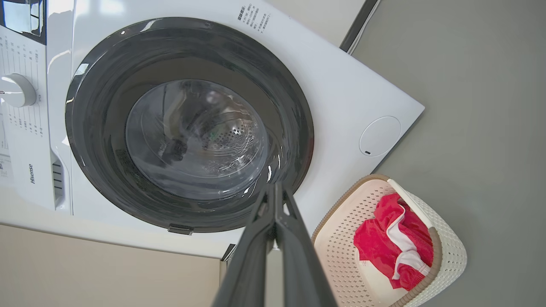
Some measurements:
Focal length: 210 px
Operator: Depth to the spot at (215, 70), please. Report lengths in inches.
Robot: 14.1 inches.
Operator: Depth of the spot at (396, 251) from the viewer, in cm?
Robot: 43.1 centimeters.
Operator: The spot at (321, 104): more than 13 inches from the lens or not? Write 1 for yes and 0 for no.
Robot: 1
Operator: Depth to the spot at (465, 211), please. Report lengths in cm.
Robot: 38.3 centimeters.
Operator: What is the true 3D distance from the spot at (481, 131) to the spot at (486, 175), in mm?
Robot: 88 millimeters.
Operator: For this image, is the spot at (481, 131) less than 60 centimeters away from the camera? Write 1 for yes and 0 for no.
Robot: 1
